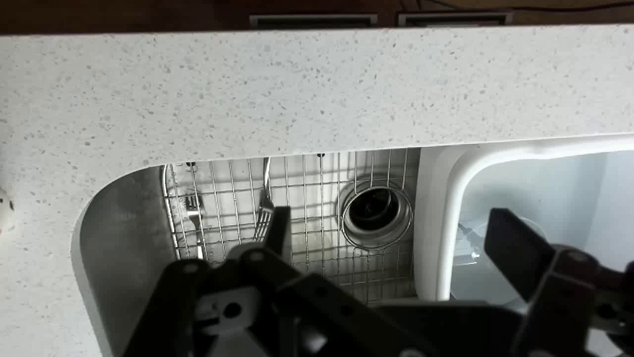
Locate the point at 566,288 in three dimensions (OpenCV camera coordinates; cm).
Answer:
(6.3, 2.8, 9.3)

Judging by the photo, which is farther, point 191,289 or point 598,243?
point 598,243

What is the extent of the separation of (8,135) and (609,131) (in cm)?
50.7

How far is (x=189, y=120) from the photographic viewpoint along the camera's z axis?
28.3 centimetres

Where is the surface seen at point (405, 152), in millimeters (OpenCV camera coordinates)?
(133, -42, 566)

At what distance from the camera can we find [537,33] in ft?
0.96

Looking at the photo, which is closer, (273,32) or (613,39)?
(273,32)

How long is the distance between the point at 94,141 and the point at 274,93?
0.14 m

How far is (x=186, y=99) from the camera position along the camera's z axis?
276mm

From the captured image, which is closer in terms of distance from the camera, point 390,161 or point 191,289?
point 191,289

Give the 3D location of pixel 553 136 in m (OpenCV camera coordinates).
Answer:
(0.215, -0.040, 0.336)

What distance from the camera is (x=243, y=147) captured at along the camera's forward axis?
11.68 inches

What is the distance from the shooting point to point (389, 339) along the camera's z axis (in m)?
0.07

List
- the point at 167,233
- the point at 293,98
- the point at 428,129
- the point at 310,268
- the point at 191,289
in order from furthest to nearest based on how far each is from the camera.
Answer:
the point at 310,268, the point at 167,233, the point at 428,129, the point at 293,98, the point at 191,289

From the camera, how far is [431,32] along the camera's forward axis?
0.28m

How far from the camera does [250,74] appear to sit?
0.28 metres

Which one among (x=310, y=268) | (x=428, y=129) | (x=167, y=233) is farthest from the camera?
(x=310, y=268)

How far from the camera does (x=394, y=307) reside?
9.4 centimetres

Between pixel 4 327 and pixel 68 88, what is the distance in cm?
23.7

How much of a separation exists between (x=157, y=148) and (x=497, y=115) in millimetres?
287

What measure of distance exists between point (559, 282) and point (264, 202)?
0.50 metres

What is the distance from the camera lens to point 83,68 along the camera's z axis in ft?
0.85

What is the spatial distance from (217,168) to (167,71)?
29.1 centimetres
